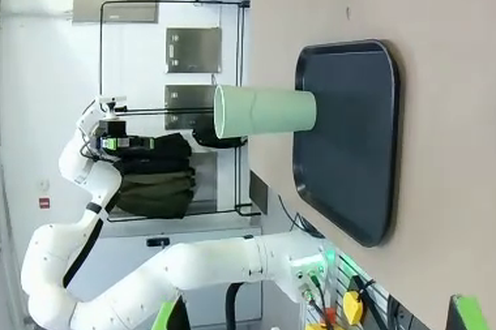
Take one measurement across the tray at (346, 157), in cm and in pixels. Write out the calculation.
True span ≈ 26.4 cm
Edges: (342, 229), (349, 43)
Apparent span = √((349 − 342)² + (229 − 43)²) = 186 px
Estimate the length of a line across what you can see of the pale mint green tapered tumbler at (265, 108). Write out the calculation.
True span ≈ 7.1 cm
Edges: (265, 89), (265, 133)
Apparent span = 133 − 89 = 44 px
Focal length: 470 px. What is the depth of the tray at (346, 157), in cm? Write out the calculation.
Depth = focal length × true span / apparent span = 470 × 26.4 / 186 = 66.7 cm
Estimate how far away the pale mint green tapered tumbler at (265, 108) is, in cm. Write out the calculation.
Depth = focal length × true span / apparent span = 470 × 7.1 / 44 = 75.8 cm
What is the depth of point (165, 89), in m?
4.23
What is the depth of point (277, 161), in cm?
100.4
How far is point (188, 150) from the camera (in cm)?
423.7
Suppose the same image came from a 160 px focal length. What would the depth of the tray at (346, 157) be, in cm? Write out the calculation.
Depth = focal length × true span / apparent span = 160 × 26.4 / 186 = 22.7 cm
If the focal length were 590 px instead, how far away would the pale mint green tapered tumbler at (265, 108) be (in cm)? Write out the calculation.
Depth = focal length × true span / apparent span = 590 × 7.1 / 44 = 95.2 cm
